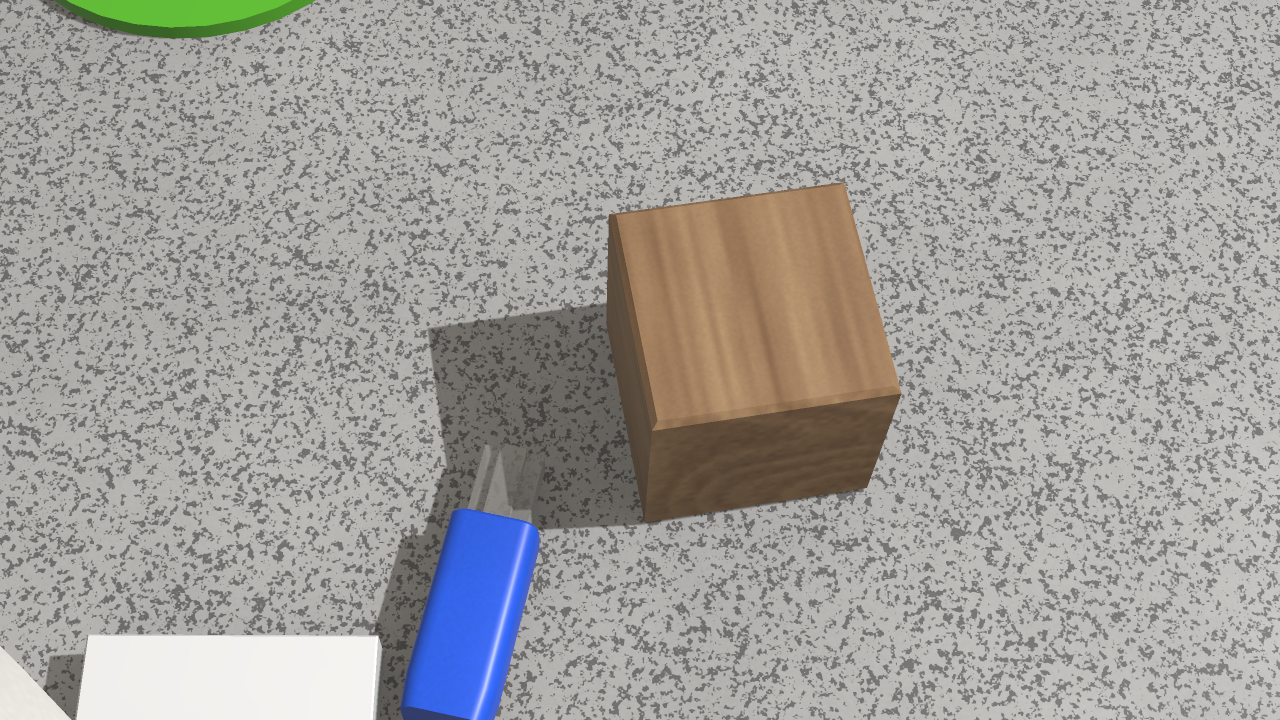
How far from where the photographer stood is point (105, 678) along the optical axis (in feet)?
1.020

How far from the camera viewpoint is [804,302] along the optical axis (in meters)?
0.312

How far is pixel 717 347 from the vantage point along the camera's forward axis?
12.09 inches

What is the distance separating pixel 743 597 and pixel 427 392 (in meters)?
0.075

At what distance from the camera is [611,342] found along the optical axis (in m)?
0.352

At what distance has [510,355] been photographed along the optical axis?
0.355 m

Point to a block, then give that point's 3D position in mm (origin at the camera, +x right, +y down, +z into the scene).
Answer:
[747,350], at (19, -2, 307)

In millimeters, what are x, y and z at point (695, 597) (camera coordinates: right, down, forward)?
(11, 45, 333)

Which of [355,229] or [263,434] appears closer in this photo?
[263,434]

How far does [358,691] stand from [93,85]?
15.5 cm

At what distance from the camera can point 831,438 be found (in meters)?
0.318

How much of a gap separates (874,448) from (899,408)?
0.029m

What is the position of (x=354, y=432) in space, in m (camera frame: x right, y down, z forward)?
(-0.056, 0.014, 0.346)

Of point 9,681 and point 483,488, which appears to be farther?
point 483,488

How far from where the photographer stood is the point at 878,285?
36.5 cm

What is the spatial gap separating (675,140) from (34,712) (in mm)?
267

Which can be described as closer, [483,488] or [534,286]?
[483,488]

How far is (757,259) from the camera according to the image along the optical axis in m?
0.316
